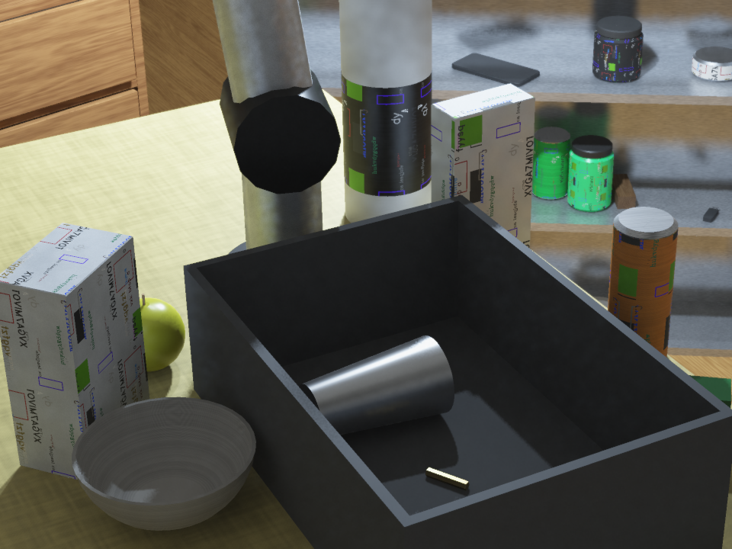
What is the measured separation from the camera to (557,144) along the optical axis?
2918 mm

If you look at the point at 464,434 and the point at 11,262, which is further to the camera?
the point at 11,262

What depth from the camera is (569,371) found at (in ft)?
4.249

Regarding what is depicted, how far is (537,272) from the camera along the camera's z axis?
4.275 feet

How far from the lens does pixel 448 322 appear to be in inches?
57.01

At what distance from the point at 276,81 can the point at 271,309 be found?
191 mm

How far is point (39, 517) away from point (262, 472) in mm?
172

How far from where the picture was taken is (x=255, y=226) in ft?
4.716

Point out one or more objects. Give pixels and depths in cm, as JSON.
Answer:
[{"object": "bowl", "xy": [165, 461], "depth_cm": 126.3}]

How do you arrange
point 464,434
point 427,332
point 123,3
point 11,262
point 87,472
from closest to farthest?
point 87,472 → point 464,434 → point 427,332 → point 11,262 → point 123,3

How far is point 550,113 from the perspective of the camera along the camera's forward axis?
298.1 centimetres

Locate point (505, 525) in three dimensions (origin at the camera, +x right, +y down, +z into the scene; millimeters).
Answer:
(91, 164, 1054)

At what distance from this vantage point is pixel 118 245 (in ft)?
4.054

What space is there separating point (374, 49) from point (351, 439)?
1.327 ft

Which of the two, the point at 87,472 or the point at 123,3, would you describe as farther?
the point at 123,3

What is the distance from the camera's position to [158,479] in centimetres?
125.1

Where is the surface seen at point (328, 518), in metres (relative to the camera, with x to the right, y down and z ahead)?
(-0.027, 0.172, 1.138)

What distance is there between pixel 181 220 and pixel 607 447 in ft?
1.830
